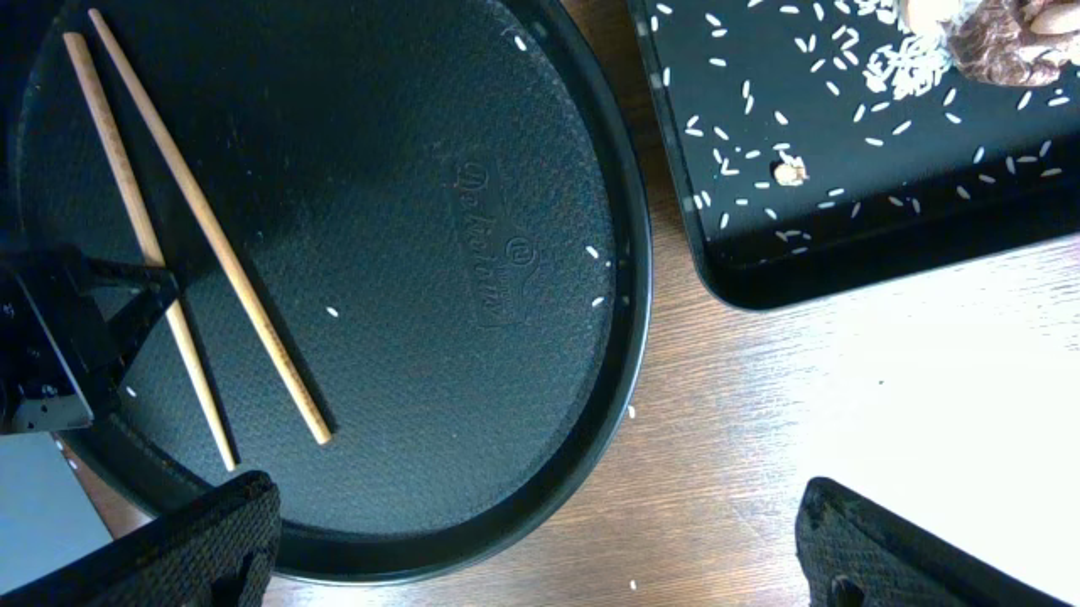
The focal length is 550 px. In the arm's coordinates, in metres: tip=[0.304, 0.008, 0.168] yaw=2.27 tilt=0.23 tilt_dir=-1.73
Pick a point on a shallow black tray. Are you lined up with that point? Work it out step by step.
Shallow black tray: at (844, 253)
Spot straight below the gripper: (593, 286)
Error right in the image ≈ 0.108 m
Error up in the image ≈ 0.021 m
Image right, in the arm's axes = (cos(yaw), sin(yaw)) = (cos(2.27), sin(2.27)) = (-0.644, 0.765)
Image up, in the arm's axes = (-sin(yaw), cos(yaw)) = (-0.765, -0.644)
Move = error right * image right + error up * image up = 0.108 * (-0.644, 0.765) + 0.021 * (-0.765, -0.644) = (-0.086, 0.069) m
Target = tip + move = (0.304, 0.008) + (-0.086, 0.069) = (0.218, 0.077) m
Distance to move = sqrt((-0.086)^2 + 0.069^2) = 0.110 m
Lined up (within 0.02 m)? 0.110 >= 0.02, so no
